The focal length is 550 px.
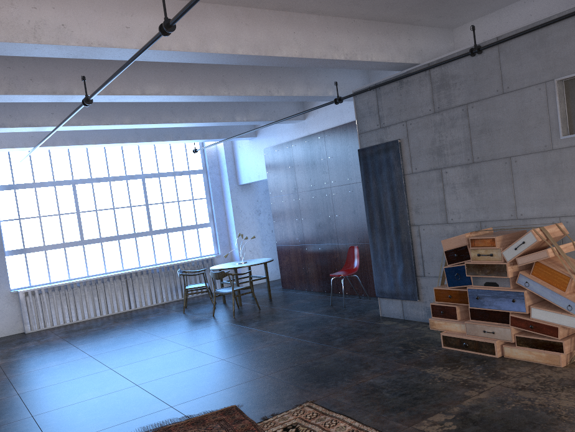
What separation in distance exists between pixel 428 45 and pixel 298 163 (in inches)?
172

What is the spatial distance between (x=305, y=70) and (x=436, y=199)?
10.0ft

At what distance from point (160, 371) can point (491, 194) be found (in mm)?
4522

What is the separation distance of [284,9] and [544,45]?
9.08 ft

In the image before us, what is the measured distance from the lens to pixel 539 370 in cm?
497

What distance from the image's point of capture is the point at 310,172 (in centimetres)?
1100

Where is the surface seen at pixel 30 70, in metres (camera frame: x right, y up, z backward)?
(-2.95, 1.66, -6.52)

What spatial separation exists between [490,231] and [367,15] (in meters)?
2.98

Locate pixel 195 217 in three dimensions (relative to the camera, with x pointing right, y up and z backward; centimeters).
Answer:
(-225, -4, -1356)

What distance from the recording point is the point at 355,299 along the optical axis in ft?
32.3

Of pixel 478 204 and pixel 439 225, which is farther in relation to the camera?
pixel 439 225

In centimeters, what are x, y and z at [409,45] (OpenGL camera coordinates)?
(160, 224, -728)

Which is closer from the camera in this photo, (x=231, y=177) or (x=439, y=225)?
(x=439, y=225)

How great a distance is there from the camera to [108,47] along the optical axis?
5.18 metres

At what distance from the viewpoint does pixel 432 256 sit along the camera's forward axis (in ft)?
23.5

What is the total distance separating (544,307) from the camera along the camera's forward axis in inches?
202

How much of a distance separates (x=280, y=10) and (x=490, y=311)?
3978 millimetres

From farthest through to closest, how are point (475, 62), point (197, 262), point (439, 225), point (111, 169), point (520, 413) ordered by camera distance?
point (197, 262) > point (111, 169) > point (439, 225) > point (475, 62) > point (520, 413)

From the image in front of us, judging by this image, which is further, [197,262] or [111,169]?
[197,262]

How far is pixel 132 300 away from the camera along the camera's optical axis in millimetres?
12285

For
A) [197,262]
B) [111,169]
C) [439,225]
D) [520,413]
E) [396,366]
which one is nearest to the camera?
[520,413]

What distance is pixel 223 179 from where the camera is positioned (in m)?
13.8

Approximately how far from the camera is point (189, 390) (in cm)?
589
